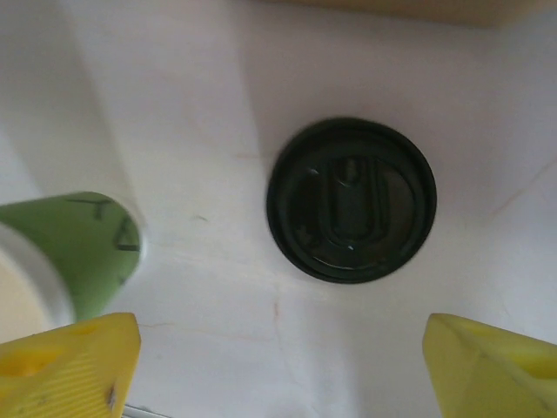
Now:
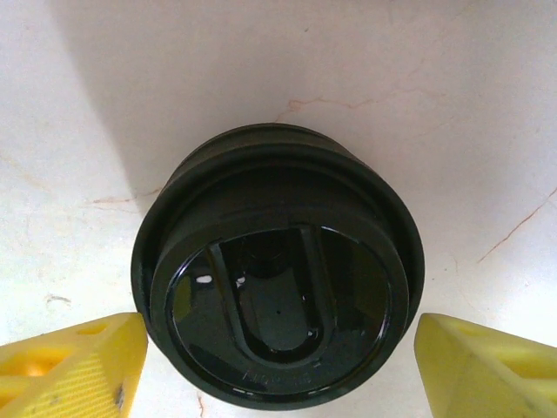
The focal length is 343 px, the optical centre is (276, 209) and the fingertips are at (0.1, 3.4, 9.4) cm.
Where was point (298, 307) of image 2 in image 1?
[364, 212]
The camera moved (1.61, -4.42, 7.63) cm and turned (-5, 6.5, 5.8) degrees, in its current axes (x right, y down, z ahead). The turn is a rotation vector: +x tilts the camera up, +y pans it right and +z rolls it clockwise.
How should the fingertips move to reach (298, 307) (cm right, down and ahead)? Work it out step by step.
Same point in image 1: (364, 212)
Lens distortion: small
Corrected for the turn = (364, 212) rotated by (5, -6.5, -5.8) degrees = (322, 175)
Disparity in y = 175 - 307 = -132 px
Pixels from centre = 175 - 209 = -34 px
Depth = (focal length × move down - pixels from centre × move ahead) / disparity = (343 × (-4.42) - (-34) × 7.63) / (-132) = (-1516.06 - (-259.42)) / (-132) = -1256.64 / (-132) = 9.5 cm
Right of the camera = (x - centre x) × depth / focal length = (298 - 276) × 9.5 / 343 = 0.6 cm
Down from the camera = (y - centre y) × depth / focal length = (307 - 209) × 9.5 / 343 = 2.7 cm
Offset = (right, down, depth) - fingertips = (0.6, 2.7, 9.5) - (0.1, 3.4, 9.4) = (0.5, -0.7, 0.1) cm
Between the fingers? yes
